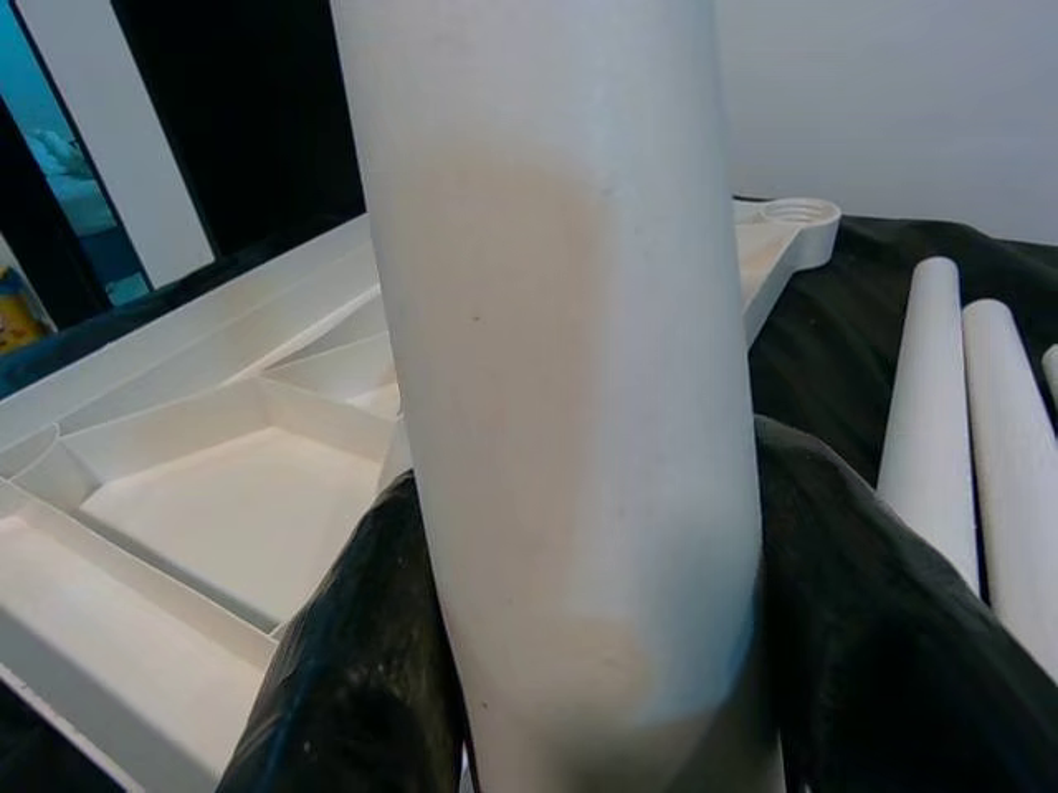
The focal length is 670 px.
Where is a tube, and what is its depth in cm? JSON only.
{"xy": [541, 139], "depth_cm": 5.5}
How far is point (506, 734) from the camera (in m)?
0.064
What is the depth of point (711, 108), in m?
0.062
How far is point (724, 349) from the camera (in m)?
0.062
